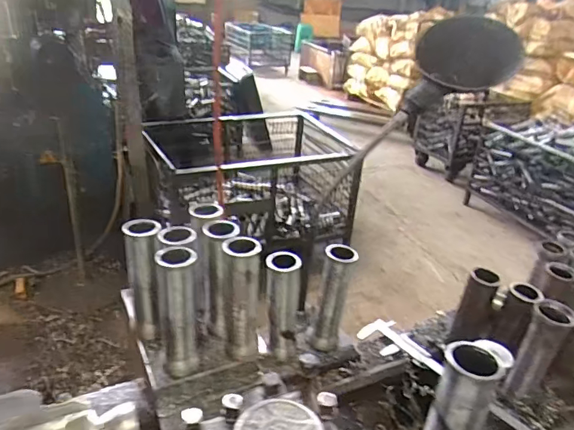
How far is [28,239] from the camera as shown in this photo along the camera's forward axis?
2.183m

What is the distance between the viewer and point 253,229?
2.292 m

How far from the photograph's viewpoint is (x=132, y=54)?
6.643 feet

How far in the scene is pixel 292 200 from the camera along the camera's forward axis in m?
2.606

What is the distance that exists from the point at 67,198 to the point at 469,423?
2.009 metres

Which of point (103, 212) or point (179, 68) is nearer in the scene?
point (103, 212)

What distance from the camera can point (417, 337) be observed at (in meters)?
0.874

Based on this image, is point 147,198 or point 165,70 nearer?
point 147,198

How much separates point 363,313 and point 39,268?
5.153 feet

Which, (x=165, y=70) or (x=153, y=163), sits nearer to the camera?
(x=153, y=163)

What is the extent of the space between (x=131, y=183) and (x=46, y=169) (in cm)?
37.4

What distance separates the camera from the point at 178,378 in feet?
2.208

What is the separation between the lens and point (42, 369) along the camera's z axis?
1.762 metres

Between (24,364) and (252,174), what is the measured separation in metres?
1.550

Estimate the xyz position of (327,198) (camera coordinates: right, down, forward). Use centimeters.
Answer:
(23.3, -9.5, 267.9)

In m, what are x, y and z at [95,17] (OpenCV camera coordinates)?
(-1.005, -1.042, 2.435)

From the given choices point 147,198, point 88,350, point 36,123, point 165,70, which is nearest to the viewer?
point 88,350

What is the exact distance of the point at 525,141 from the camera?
251.0 cm

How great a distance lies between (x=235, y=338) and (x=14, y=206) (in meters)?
1.889

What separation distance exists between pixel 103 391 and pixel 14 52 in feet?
6.234

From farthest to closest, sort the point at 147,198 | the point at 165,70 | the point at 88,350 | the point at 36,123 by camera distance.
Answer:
the point at 165,70
the point at 147,198
the point at 36,123
the point at 88,350

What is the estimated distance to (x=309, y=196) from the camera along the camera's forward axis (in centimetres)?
285.3

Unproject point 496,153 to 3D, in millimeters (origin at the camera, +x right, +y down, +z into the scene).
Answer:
(1215, -359, 2684)
